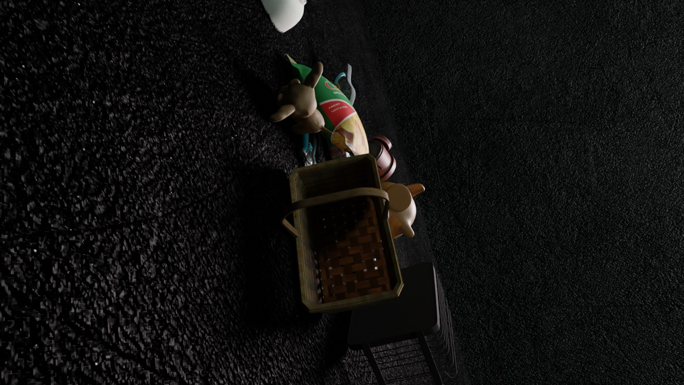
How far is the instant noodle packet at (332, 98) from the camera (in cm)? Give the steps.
Endpoints: (286, 54), (368, 153)
Actual span ≈ 27.7 cm
Apparent span = √((368 − 286)² + (153 − 54)²) = 129 px
Focal length ≈ 490 px
Distance = focal length × actual span / apparent span = 490 × 27.7 / 129 = 105.2 cm
